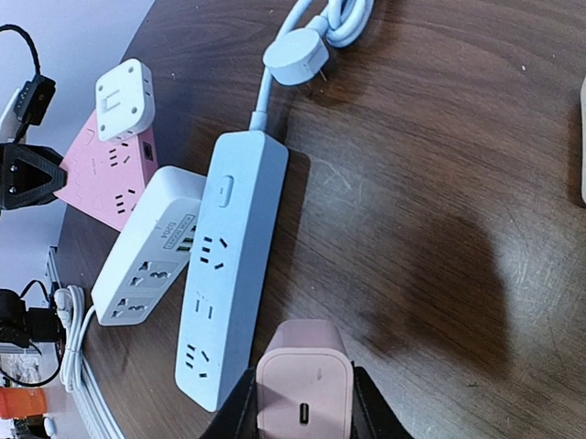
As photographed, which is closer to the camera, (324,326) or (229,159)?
(324,326)

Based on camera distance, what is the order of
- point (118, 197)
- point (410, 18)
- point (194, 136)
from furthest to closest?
1. point (194, 136)
2. point (118, 197)
3. point (410, 18)

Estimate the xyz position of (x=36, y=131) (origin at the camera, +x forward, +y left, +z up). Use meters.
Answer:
(0.424, 0.491, 0.162)

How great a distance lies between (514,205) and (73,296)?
0.488 meters

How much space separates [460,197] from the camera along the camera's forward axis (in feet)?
0.429

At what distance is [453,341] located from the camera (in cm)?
12.1

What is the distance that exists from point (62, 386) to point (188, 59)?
2.046ft

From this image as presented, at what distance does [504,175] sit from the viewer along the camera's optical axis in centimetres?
12.0

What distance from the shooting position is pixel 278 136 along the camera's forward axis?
200 millimetres

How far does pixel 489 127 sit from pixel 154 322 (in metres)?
0.289

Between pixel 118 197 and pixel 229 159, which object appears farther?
pixel 118 197

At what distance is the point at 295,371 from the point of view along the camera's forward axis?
0.260ft

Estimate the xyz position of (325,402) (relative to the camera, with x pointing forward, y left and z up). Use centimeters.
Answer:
(7.8, -0.8, -5.3)

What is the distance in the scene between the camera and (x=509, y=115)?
120mm

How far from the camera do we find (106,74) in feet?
0.718

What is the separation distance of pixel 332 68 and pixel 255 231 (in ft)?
0.378

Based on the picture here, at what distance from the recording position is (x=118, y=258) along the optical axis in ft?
0.676
